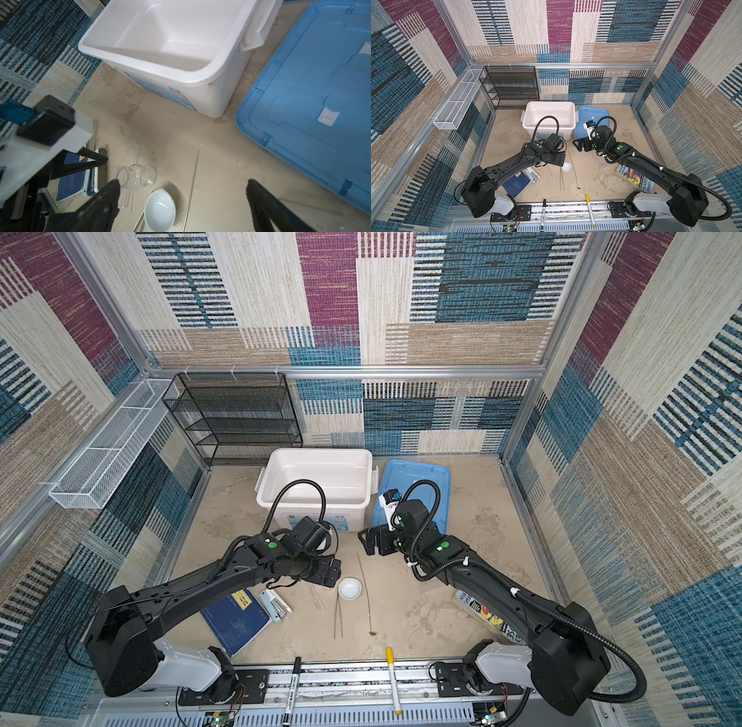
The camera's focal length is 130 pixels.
Please estimate the fingertips' distance from the white tub at pixel (200, 77). In centimetres, please. Around 9.2 cm
